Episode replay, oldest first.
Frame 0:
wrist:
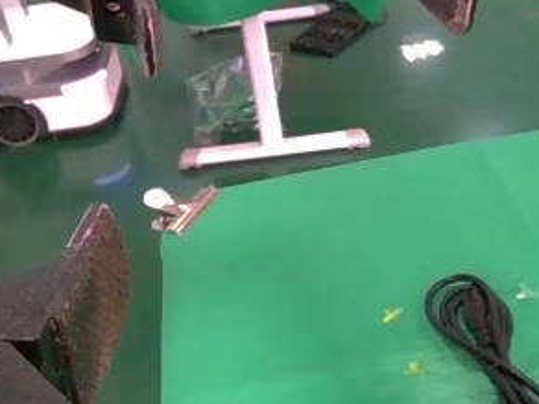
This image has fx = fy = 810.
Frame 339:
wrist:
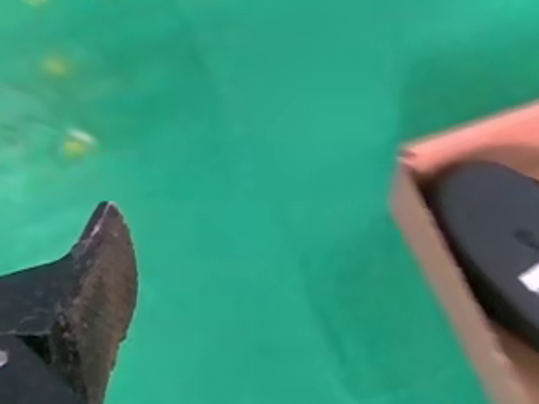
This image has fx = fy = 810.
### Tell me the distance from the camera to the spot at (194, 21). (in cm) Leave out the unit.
48.9

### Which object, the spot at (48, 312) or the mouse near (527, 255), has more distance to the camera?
mouse near (527, 255)

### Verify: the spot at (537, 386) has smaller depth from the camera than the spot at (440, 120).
yep

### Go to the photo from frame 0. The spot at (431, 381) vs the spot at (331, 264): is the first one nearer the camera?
yep

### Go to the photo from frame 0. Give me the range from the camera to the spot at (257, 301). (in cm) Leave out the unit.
69.7

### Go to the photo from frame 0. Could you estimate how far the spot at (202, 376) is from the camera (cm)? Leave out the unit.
63.2

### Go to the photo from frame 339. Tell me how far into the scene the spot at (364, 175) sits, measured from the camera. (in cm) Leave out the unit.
42.7

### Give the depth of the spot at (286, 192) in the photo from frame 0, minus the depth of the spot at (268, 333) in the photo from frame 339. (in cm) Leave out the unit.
44.8

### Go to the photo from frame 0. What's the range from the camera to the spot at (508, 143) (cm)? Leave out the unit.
84.9

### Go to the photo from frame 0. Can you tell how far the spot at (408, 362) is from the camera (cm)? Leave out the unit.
61.4

